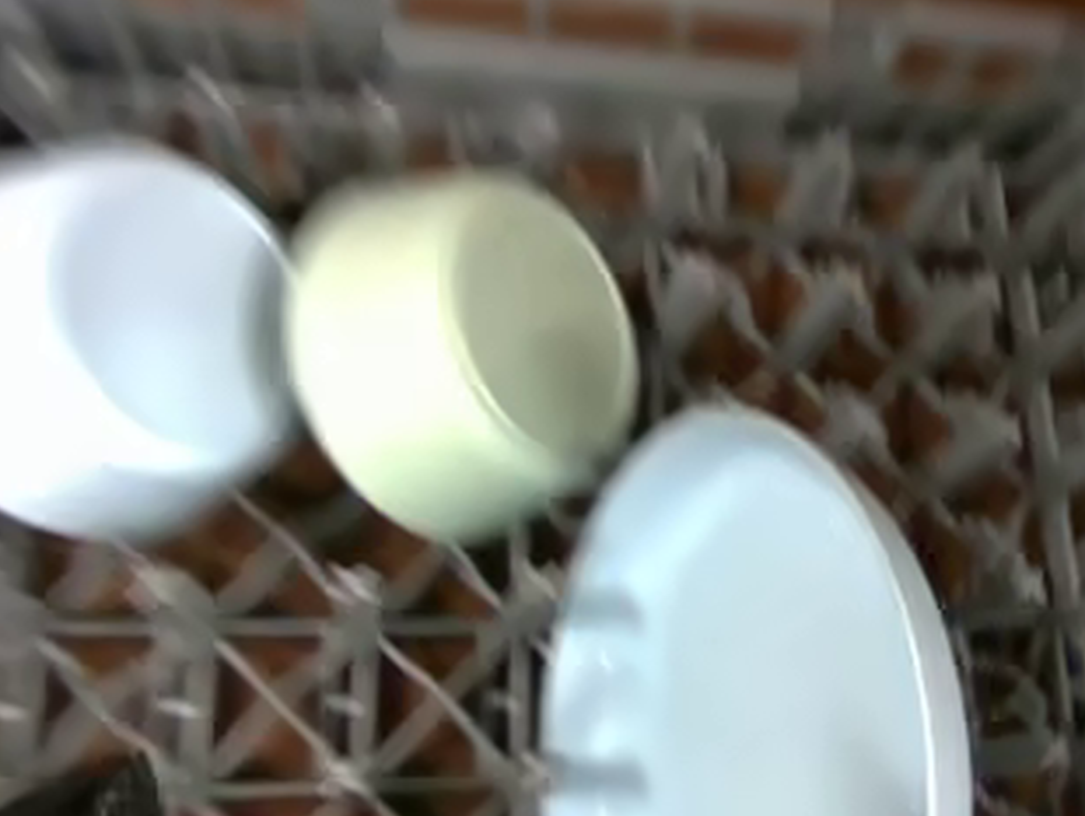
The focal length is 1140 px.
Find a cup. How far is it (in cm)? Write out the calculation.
Pixel: (463, 362)
Endpoints: (438, 177), (486, 538)
Apparent size = √((486 − 438)² + (538 − 177)²) = 364 px
True size ≈ 11.2 cm
Depth = focal length × true size / apparent size = 1140 × 11.2 / 364 = 35.1 cm
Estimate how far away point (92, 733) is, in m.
0.362
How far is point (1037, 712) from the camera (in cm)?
43.4
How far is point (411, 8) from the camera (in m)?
0.412
